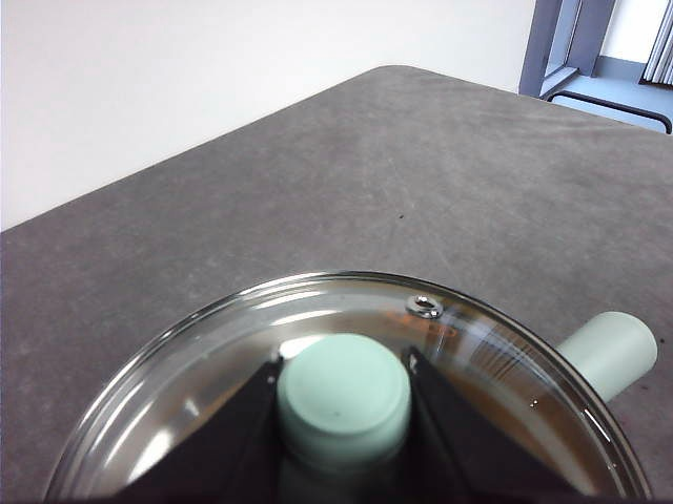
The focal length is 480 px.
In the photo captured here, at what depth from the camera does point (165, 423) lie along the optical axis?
0.147m

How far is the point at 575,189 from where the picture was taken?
52.9 cm

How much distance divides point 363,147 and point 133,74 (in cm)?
27.5

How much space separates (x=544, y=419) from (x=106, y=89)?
0.517 meters

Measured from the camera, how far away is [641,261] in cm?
43.5

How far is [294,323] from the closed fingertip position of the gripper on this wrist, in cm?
4.4

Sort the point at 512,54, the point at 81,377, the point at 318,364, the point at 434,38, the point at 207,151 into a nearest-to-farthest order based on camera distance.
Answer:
the point at 318,364 → the point at 81,377 → the point at 207,151 → the point at 434,38 → the point at 512,54

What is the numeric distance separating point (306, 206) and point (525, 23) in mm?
1053

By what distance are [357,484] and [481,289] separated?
13.01 inches

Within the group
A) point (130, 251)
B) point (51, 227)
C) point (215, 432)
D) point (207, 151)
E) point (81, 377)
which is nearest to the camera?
point (215, 432)

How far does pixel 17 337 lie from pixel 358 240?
29.3 centimetres

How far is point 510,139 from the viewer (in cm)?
62.3

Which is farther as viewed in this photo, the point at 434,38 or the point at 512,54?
the point at 512,54

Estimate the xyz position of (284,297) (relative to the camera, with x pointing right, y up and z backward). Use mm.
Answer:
(-22, -17, -178)

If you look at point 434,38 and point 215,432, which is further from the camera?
point 434,38

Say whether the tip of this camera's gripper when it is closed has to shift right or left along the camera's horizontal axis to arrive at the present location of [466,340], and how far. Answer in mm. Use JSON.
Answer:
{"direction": "right", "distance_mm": 43}

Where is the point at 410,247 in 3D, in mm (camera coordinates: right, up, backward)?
(63, 5, -456)

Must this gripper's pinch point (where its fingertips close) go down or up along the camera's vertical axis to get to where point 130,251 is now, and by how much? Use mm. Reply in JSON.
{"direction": "up", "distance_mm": 28}

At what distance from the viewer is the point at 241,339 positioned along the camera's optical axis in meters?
0.166

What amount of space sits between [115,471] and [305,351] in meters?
0.072

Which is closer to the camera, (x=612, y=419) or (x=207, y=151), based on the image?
(x=612, y=419)

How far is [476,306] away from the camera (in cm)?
17.4

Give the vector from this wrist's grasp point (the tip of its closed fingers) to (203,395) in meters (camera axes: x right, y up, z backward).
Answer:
(-0.045, -0.019, -0.021)

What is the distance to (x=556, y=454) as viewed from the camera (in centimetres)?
14.4

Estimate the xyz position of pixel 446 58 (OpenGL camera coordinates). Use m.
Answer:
(0.214, 0.410, -1.009)

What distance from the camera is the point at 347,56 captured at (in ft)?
2.526

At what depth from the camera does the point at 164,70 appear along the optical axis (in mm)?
540
